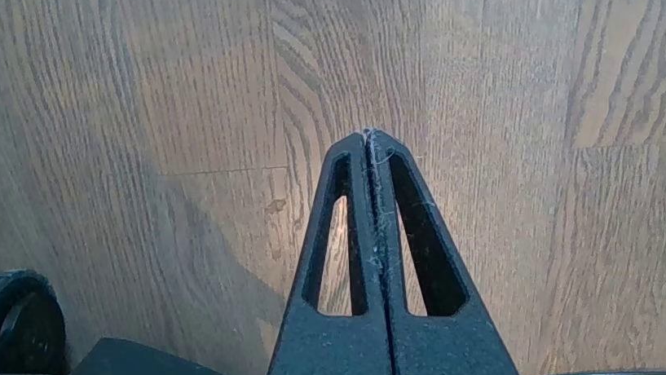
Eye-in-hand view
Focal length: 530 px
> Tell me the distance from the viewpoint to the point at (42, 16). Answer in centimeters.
Somewhere near 42.3 centimeters.
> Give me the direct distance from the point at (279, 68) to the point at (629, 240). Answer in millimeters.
Roughly 368 millimeters.
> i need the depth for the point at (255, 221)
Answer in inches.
Looks like 19.8 inches.
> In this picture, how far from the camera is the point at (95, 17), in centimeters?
The depth is 42.3 centimeters.
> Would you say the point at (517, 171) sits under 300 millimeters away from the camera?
no
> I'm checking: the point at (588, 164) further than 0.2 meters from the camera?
yes
